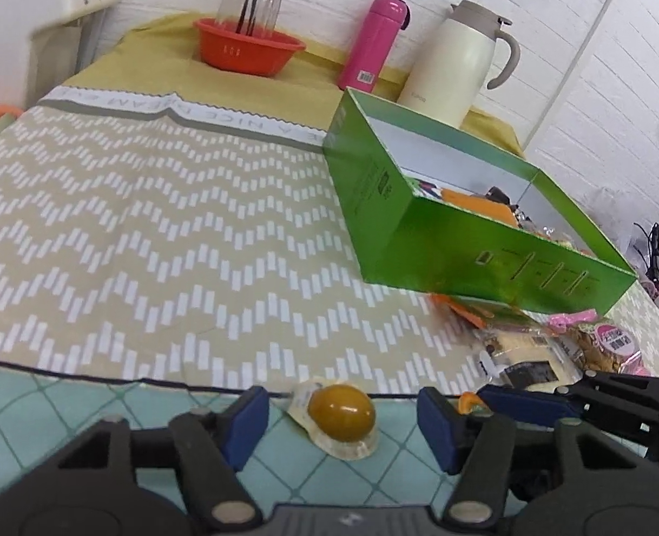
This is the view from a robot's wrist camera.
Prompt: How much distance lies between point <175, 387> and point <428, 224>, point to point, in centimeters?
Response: About 16.3 centimetres.

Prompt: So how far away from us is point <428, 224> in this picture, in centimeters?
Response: Close to 23.2 centimetres.

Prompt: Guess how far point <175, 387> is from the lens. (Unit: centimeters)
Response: 15.7 centimetres from the camera.

